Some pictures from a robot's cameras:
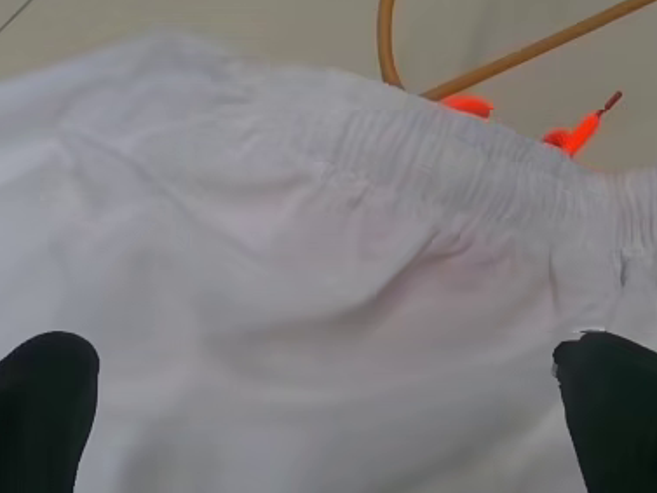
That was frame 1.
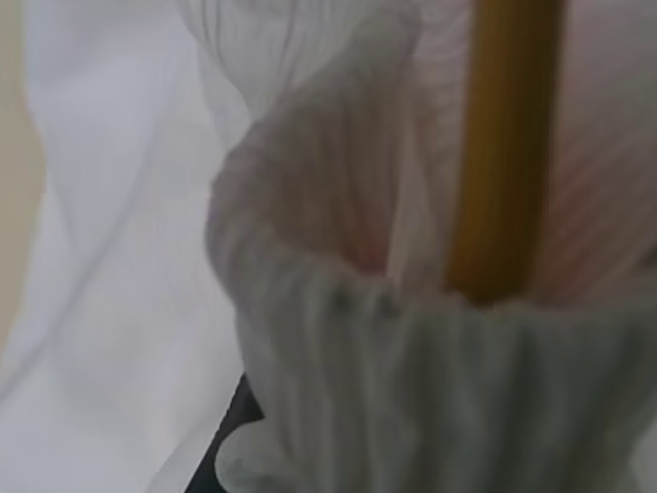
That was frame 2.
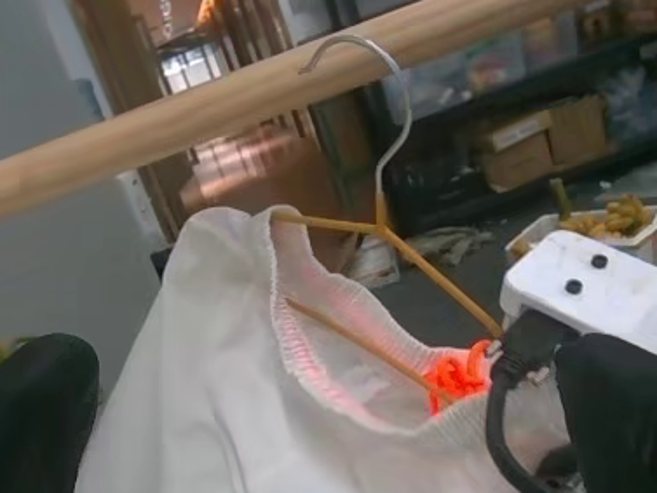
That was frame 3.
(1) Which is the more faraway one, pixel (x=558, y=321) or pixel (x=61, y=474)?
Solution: pixel (x=558, y=321)
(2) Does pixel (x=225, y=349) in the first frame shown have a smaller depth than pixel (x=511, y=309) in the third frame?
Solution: Yes
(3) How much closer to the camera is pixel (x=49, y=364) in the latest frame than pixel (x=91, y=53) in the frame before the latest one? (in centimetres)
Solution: 11.5
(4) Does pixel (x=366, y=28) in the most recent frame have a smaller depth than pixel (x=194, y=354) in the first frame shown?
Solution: No
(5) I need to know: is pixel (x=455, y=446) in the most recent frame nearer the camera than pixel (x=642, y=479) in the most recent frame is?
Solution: No
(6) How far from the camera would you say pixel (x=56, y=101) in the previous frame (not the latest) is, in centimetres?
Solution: 22.0
